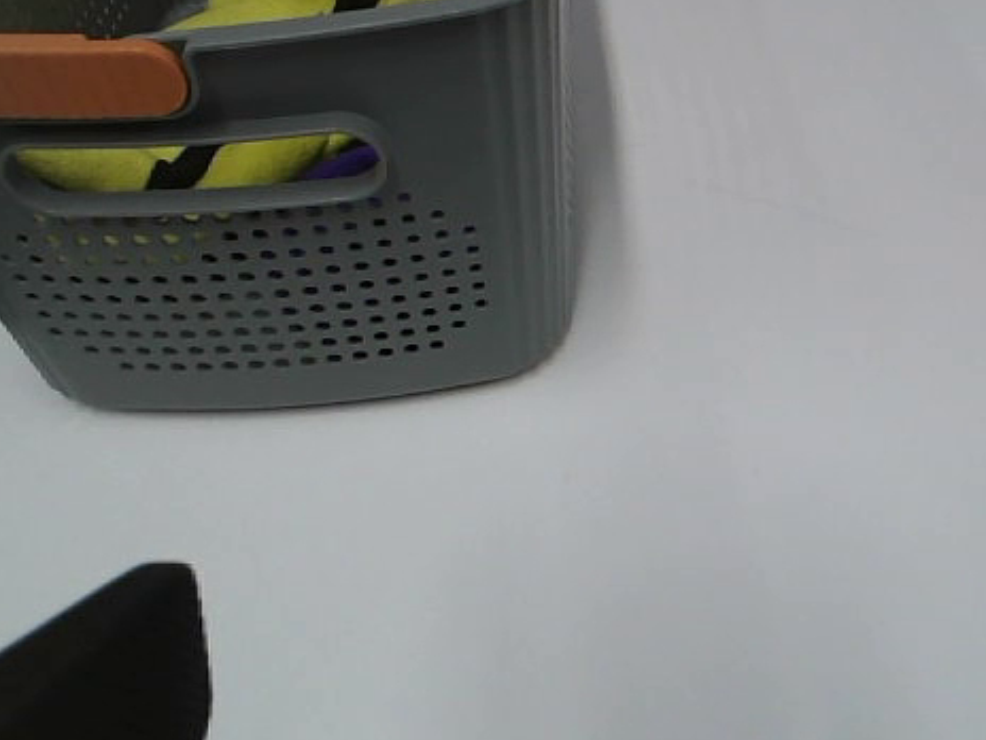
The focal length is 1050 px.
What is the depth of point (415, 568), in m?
0.38
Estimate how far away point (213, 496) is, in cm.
40.7
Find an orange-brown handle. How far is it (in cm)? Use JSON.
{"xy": [49, 79], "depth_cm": 28.6}
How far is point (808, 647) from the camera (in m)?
0.36
